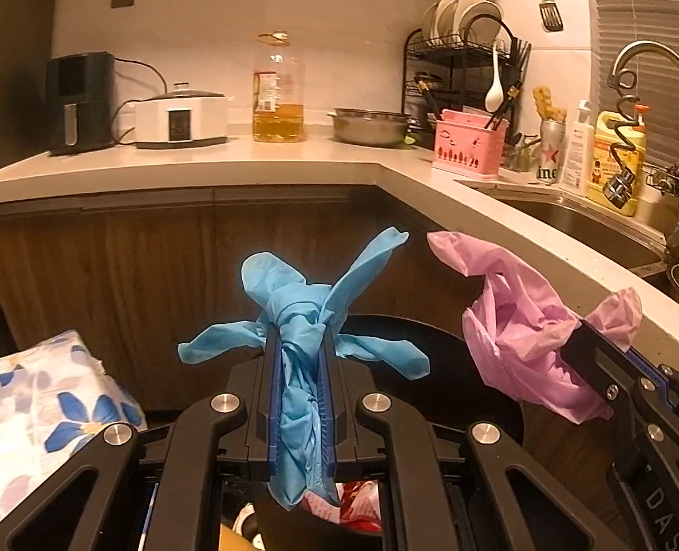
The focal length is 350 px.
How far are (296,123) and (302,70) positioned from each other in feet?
0.538

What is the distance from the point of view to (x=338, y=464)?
0.218 ft

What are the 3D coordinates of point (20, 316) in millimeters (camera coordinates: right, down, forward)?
(-793, 125, 619)

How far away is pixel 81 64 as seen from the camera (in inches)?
26.05

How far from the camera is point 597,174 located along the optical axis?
2.137 feet

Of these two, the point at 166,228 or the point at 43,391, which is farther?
the point at 166,228

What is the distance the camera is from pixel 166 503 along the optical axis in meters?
0.047

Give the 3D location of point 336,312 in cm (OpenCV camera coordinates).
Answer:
(-0.1, 1.2, 11.9)

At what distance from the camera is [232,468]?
0.066 m

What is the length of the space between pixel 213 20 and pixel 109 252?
2.799 feet

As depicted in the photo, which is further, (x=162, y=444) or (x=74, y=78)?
(x=74, y=78)

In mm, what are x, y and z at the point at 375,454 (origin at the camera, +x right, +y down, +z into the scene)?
(9, 38, 69)

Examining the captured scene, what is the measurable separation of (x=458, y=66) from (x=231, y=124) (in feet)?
2.807

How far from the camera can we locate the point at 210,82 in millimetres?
993

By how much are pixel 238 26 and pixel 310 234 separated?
807 millimetres

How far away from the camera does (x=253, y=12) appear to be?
93.0 centimetres

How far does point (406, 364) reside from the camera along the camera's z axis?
0.146m

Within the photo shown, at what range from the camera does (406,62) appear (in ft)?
3.752

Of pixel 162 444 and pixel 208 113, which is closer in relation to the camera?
pixel 162 444

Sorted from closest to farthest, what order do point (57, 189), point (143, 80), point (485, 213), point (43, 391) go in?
point (43, 391) → point (485, 213) → point (57, 189) → point (143, 80)

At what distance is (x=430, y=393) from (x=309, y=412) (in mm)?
263

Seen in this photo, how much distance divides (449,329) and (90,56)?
1.126 m

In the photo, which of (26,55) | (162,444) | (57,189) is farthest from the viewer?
(26,55)
